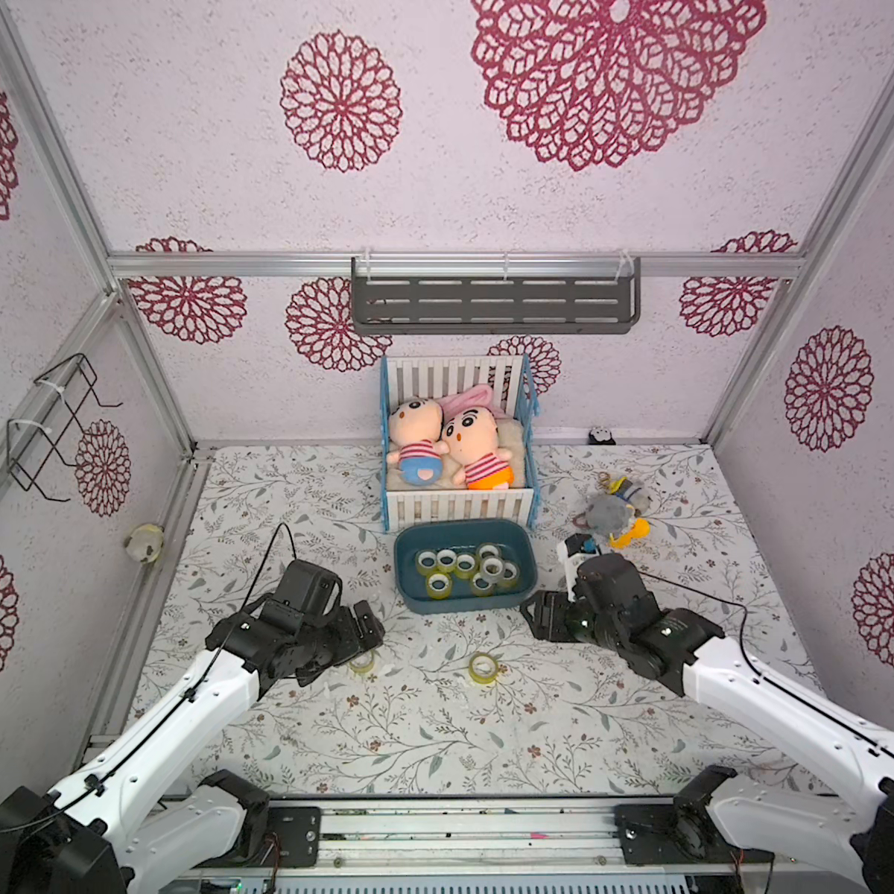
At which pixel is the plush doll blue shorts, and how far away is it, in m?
(416, 430), 1.082 m
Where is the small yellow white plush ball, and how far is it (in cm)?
(146, 541), 104.7 cm
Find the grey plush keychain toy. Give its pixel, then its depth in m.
(605, 512), 1.036 m
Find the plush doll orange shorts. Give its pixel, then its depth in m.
(471, 440), 1.041 m
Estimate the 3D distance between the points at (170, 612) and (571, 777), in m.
0.717
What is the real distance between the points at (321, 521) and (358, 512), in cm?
7.6
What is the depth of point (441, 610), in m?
0.967
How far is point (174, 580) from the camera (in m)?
1.022
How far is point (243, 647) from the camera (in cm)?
56.2
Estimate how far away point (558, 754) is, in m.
0.828
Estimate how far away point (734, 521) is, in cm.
110.8
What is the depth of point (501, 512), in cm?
106.7
